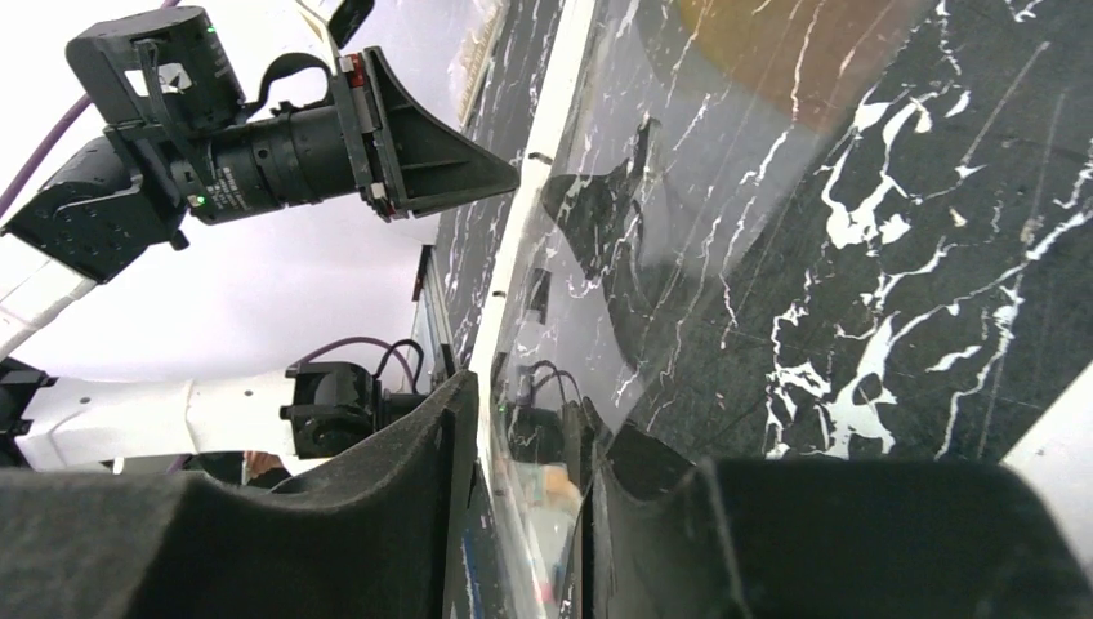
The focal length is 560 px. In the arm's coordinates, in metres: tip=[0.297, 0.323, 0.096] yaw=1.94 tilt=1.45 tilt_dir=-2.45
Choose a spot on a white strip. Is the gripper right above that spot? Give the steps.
White strip: pixel (43, 286)
Spot straight below the gripper: (757, 401)
Offset right in the picture ≈ -0.281 m
Offset up in the picture ≈ 0.105 m
Picture right, in the arm's axes = (cos(yaw), sin(yaw)) = (cos(1.94), sin(1.94)) = (-0.361, 0.933)
Picture up, in the arm's axes = (-sin(yaw), cos(yaw)) = (-0.933, -0.361)
Move = offset right × picture right + offset up × picture up = -0.281 × (-0.361, 0.933) + 0.105 × (-0.933, -0.361) = (0.003, -0.300) m
Target = tip + move = (0.297, 0.323) + (0.003, -0.300) = (0.300, 0.023) m
Distance to move = √(0.003² + (-0.300)²) = 0.300 m
Lined up (within 0.02 m)? 0.300 ≥ 0.02, so no
